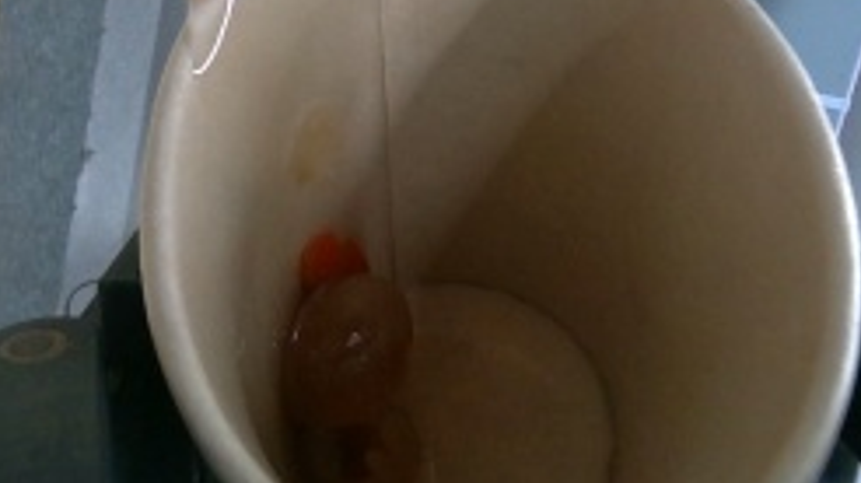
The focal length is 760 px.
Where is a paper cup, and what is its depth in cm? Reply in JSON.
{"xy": [498, 92], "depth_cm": 12.2}
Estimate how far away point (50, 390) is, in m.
0.063
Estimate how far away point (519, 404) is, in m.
0.131
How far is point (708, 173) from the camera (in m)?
0.093
